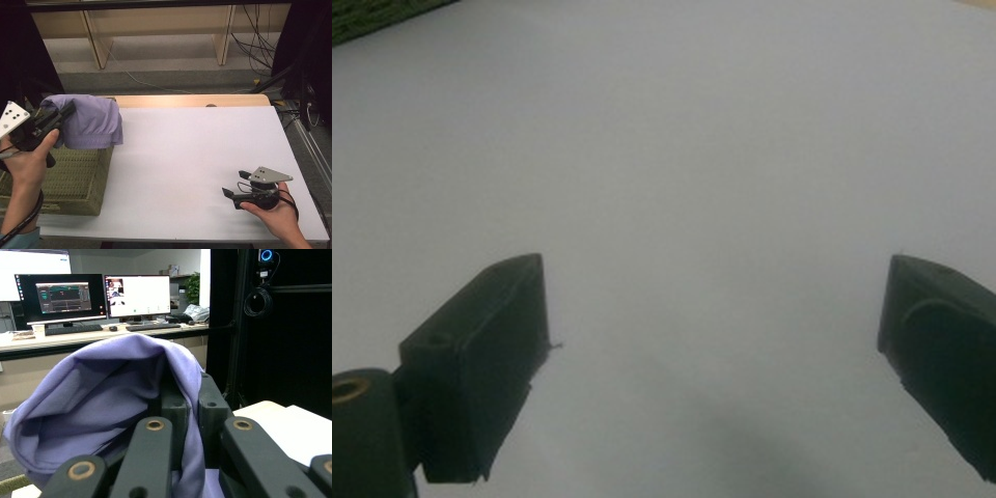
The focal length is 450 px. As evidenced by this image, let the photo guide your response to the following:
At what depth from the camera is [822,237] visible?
19.2cm

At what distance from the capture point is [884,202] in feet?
0.666

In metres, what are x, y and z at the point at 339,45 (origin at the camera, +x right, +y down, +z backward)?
(-0.239, -0.151, -0.335)

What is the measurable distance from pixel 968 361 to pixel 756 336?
96 mm

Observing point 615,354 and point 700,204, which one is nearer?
point 615,354

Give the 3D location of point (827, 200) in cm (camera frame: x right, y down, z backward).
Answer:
(7.5, -2.3, -20.6)

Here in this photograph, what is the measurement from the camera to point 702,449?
139 millimetres

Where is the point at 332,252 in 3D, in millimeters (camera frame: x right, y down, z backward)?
(-147, 1, -202)

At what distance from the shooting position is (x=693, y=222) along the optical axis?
0.201 metres

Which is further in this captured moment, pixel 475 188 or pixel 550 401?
pixel 475 188

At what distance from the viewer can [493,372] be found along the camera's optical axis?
0.074 metres

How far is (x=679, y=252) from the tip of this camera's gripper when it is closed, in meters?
0.079

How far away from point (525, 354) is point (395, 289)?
128mm

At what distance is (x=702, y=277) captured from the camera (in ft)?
0.596

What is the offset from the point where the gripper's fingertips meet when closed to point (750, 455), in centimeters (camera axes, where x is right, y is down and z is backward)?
(1.5, 5.6, -2.4)

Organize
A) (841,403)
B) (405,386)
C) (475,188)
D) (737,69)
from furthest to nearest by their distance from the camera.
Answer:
(737,69), (475,188), (841,403), (405,386)

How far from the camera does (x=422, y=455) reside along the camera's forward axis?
69mm

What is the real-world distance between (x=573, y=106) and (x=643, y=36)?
9.6cm

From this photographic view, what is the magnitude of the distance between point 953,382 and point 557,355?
0.412ft

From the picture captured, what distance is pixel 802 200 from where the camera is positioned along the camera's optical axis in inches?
8.16

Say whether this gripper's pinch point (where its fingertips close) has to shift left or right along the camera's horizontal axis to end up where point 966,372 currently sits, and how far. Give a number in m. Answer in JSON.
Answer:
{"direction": "right", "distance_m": 0.036}

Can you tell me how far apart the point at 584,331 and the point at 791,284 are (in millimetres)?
82

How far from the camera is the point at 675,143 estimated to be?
0.239m

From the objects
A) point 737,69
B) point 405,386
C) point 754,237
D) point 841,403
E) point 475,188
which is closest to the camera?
point 405,386

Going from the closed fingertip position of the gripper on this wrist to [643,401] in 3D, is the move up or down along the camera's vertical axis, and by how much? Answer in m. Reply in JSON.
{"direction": "down", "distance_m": 0.044}

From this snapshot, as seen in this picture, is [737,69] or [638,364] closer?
[638,364]

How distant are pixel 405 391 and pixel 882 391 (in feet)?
0.456
